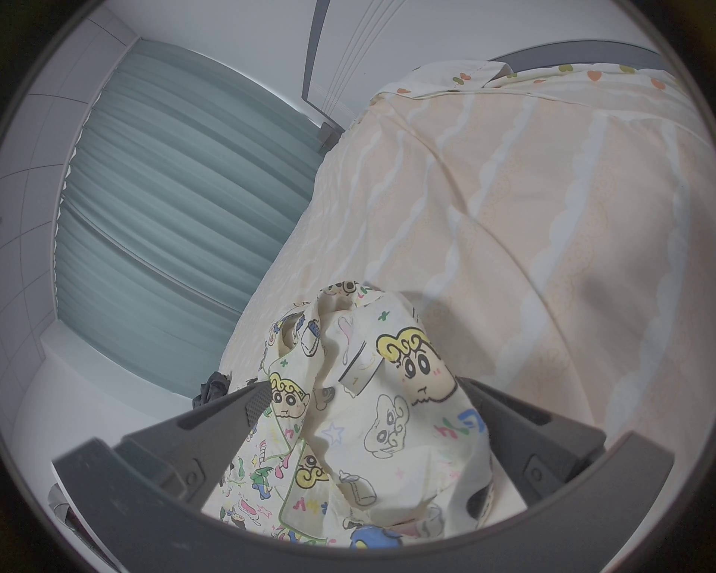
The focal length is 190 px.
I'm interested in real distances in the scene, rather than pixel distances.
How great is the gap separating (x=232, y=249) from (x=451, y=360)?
67.64 inches

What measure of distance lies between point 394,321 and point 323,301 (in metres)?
0.098

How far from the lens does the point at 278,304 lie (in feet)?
1.693

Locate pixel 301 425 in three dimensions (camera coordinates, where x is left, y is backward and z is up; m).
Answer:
(0.054, -0.156, -0.133)

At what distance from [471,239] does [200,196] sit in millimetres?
1771

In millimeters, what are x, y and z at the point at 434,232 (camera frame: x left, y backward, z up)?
(-69, -162, 47)

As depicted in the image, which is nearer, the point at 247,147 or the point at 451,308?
the point at 451,308

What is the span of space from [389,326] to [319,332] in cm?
8.8

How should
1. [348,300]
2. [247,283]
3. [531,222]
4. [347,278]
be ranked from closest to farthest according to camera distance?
[531,222], [348,300], [347,278], [247,283]

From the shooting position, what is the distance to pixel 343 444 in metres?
0.131

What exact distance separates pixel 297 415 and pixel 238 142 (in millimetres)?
1742

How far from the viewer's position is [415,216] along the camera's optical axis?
18.8 centimetres

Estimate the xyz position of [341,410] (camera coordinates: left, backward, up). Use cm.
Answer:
(1.5, -15.3, -11.1)

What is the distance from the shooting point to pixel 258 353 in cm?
45.7

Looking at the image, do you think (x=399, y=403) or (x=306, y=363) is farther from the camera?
(x=306, y=363)

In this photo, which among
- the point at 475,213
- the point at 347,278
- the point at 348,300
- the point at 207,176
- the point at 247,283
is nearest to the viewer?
the point at 475,213

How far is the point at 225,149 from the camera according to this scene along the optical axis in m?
1.080

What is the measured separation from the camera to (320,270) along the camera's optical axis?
35.0 cm

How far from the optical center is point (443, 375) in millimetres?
74

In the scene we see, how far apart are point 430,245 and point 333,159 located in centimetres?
44.1

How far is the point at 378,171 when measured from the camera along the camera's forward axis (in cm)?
25.4

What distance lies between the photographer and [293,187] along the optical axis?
4.586ft

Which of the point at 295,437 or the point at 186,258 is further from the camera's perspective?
the point at 186,258
